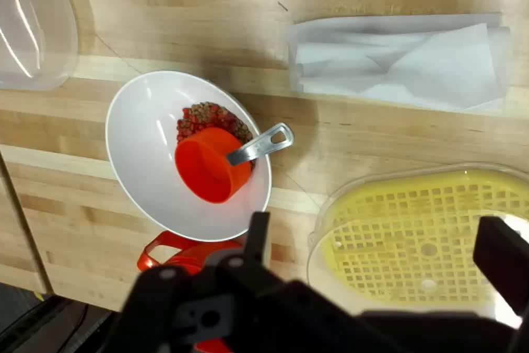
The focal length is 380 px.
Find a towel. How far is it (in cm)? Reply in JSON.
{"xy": [400, 65], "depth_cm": 31.8}
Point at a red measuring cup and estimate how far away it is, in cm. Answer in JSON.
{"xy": [208, 168], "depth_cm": 41.6}
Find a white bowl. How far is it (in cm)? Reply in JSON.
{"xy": [143, 141], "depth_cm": 40.6}
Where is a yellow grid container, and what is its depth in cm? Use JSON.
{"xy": [431, 246], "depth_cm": 38.9}
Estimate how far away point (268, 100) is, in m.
0.392
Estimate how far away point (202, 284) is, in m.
0.112
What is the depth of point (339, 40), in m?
0.340
